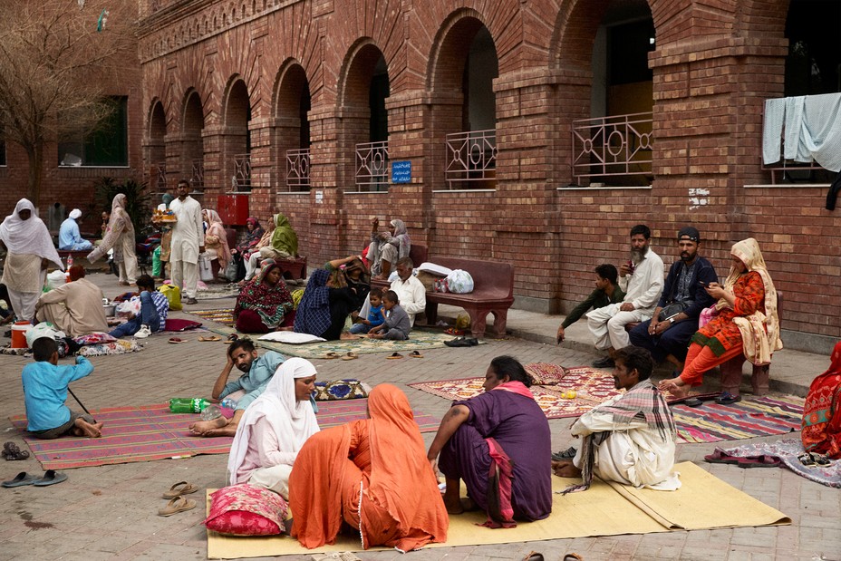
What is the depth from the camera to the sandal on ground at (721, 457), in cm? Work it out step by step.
Edges: (704, 457), (738, 458)
Real size parallel to the image plane ~ 22.4 cm
Size in pixels = sqrt((738 - 704)**2 + (458 - 457)**2) = 34 px
Focal length ~ 1020 px
Distance = focal length * real size / size in pixels = 1020 * 22.4 / 34 = 672.0 cm
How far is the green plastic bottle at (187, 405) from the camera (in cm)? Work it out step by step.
Edges: (168, 404), (210, 404)
Real size parallel to the image plane ~ 34.2 cm
Size in pixels = 210 - 168 = 42 px
Distance = focal length * real size / size in pixels = 1020 * 34.2 / 42 = 830.6 cm
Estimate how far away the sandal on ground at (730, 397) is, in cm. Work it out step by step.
Edges: (716, 399), (741, 399)
Real size parallel to the image plane ~ 20.2 cm
Size in pixels = 741 - 716 = 25 px
Distance = focal length * real size / size in pixels = 1020 * 20.2 / 25 = 824.2 cm
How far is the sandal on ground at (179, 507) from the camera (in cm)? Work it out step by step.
Edges: (157, 513), (195, 502)
Real size parallel to the image plane ~ 22.4 cm
Size in pixels = sqrt((195 - 157)**2 + (513 - 502)**2) = 40 px
Distance = focal length * real size / size in pixels = 1020 * 22.4 / 40 = 571.2 cm
